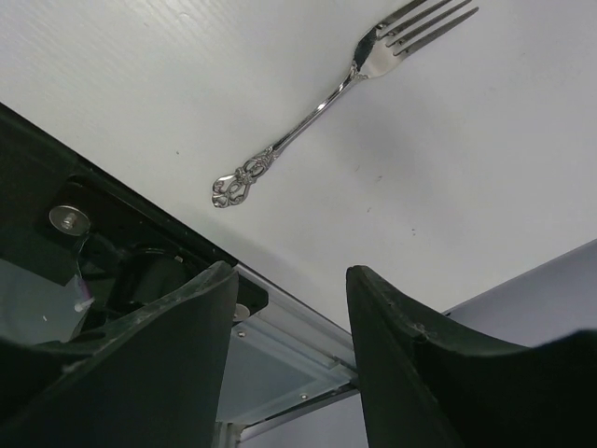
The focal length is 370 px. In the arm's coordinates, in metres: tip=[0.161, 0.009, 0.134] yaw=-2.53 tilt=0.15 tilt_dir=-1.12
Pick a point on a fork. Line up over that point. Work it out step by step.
Fork: at (386, 46)
Spot straight below the gripper: (288, 127)
Error right in the picture ≈ 0.057 m
Error up in the picture ≈ 0.052 m
Picture right, in the arm's axes = (cos(yaw), sin(yaw)) = (cos(-2.53), sin(-2.53)) = (-0.819, -0.574)
Picture up, in the arm's axes = (-sin(yaw), cos(yaw)) = (0.574, -0.819)
Move = error right · picture right + error up · picture up = 0.057 · (-0.819, -0.574) + 0.052 · (0.574, -0.819) = (-0.017, -0.075) m
Goal = tip + move = (0.161, 0.009) + (-0.017, -0.075) = (0.144, -0.066) m
Length of the move = √((-0.017)² + (-0.075)²) = 0.077 m
Lined up already (within 0.02 m)? 0.077 ≥ 0.02, so no
